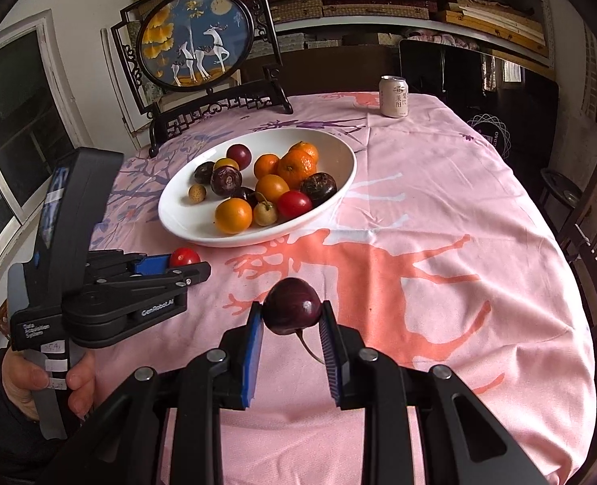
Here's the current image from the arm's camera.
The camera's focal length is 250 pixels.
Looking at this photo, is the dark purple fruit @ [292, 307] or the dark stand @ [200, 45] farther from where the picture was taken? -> the dark stand
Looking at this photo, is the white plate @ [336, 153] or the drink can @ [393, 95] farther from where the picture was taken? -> the drink can
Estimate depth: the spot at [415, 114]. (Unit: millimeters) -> 455 millimeters
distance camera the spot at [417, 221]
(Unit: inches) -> 9.1 inches
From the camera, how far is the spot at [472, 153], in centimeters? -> 30.6 centimeters
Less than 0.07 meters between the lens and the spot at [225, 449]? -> no
